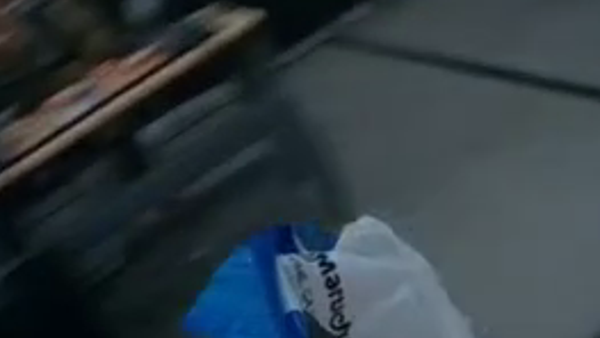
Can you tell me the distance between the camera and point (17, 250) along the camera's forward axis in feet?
8.276

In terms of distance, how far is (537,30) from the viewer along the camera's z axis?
356.8 centimetres

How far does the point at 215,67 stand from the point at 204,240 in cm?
77.7

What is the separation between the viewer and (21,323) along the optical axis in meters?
2.097

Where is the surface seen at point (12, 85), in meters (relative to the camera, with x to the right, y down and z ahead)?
(-1.329, -0.386, 3.313)

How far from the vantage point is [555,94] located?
294.9 cm

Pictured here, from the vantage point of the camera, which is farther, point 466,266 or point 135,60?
point 135,60

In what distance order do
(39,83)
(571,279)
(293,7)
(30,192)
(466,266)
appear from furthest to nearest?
(293,7) > (39,83) > (30,192) > (466,266) > (571,279)

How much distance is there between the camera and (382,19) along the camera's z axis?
4954 millimetres

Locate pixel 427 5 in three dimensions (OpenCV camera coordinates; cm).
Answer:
(76.5, -99.5, 473.7)

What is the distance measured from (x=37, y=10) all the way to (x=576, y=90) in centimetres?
236.0

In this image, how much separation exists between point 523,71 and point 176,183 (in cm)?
156.8

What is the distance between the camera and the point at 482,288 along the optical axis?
6.937 feet

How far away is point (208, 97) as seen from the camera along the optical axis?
2745mm

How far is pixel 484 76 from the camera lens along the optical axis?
3.419 m

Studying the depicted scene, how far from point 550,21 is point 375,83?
89.4cm

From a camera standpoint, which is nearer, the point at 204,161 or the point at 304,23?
the point at 204,161

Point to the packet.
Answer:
[245,298]
